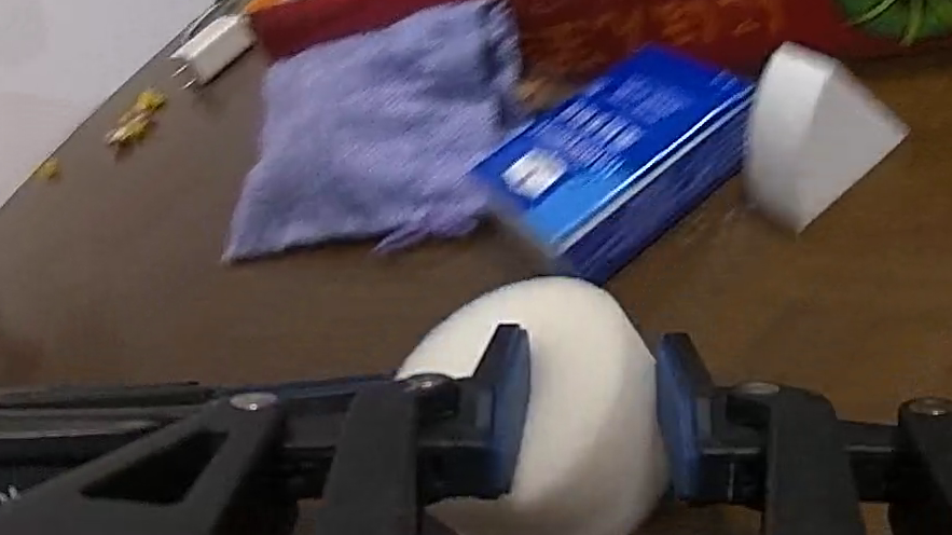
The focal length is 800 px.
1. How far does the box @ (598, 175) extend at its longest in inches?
3.0 inches
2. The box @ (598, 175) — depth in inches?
8.4 inches
